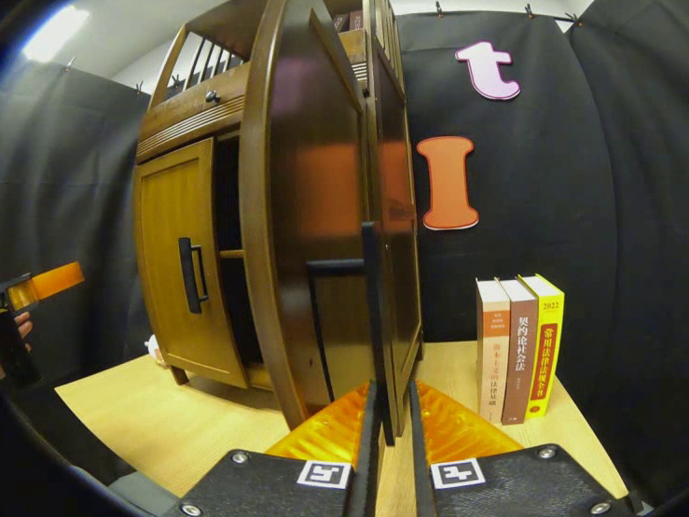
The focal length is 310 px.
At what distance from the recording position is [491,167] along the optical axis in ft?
2.601

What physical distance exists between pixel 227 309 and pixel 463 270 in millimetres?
679

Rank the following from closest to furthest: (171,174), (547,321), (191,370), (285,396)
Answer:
(285,396)
(547,321)
(171,174)
(191,370)

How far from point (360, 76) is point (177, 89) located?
4.973ft

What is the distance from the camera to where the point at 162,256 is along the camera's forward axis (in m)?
0.549

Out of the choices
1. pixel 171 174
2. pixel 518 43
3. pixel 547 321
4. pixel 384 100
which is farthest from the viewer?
pixel 518 43

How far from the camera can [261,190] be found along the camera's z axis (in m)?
0.102

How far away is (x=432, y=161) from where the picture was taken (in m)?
0.834

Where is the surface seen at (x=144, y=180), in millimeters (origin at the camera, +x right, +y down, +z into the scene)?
(-469, -188, 549)

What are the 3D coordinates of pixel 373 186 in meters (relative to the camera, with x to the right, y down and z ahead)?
(0.036, -0.105, 0.368)

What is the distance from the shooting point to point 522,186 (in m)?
0.766

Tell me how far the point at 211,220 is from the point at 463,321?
0.787 meters

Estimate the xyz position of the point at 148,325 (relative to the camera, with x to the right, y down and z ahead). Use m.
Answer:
(-0.938, 0.361, 1.149)

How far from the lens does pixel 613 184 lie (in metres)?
0.636

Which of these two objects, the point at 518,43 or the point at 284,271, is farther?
the point at 518,43

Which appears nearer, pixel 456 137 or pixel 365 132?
pixel 365 132

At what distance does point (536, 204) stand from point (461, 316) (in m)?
0.469

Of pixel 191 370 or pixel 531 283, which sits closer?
pixel 531 283

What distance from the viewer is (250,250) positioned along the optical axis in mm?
106

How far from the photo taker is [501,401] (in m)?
0.396

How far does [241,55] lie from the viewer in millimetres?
856

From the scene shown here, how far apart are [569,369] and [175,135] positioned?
1362 mm

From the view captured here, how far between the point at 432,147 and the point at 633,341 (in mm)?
977
